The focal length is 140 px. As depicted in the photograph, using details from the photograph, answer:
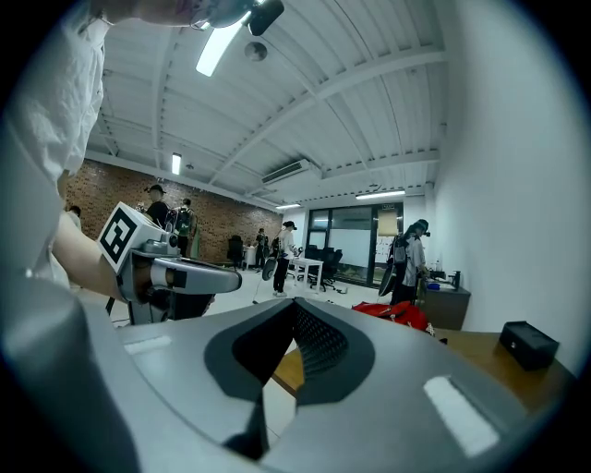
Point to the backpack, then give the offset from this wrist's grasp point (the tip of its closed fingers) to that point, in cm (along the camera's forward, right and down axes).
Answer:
(392, 311), offset (29.7, 35.4, 23.7)

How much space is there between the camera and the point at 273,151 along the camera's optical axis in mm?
2695

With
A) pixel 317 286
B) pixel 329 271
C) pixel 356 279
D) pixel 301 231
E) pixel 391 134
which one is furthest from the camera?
pixel 301 231

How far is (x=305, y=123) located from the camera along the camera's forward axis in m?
1.896

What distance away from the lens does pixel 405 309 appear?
1.300 feet

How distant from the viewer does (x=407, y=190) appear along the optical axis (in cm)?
317.6

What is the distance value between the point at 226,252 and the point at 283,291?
2894mm

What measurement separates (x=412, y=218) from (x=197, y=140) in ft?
18.248

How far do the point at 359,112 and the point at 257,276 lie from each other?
435.4 cm

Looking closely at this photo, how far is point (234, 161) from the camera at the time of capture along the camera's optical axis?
2754 mm

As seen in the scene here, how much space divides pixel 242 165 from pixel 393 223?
178.04 inches

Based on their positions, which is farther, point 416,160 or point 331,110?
point 416,160

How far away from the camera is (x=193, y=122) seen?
70.60 inches

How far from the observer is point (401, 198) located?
3.387 metres

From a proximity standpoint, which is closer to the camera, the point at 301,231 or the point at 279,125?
the point at 279,125

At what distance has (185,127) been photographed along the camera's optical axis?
6.118 ft

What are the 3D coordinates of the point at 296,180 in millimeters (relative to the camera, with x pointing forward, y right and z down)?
(3254, 3, -1232)

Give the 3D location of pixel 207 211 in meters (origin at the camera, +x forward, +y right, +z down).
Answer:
(4.141, -2.967, -0.678)
